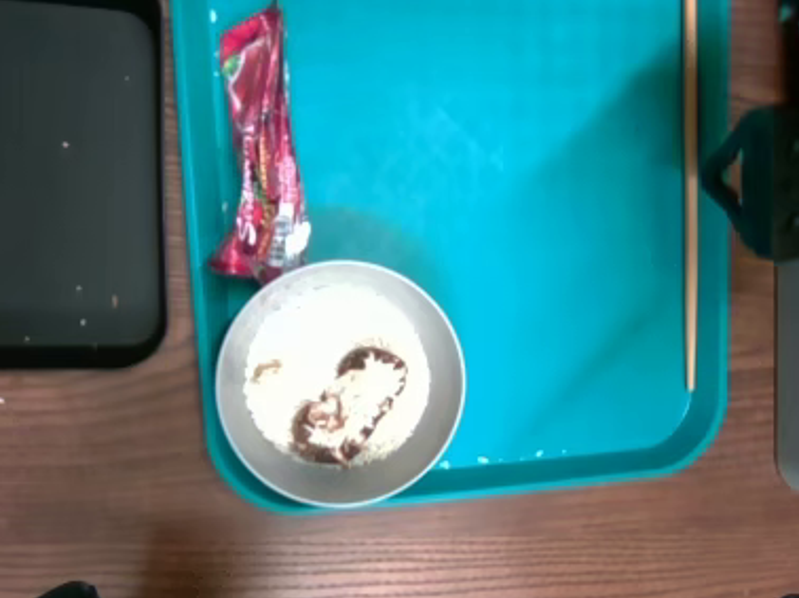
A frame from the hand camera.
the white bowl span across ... 5 in
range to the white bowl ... 14 in
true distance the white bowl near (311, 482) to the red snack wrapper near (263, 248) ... 5 in
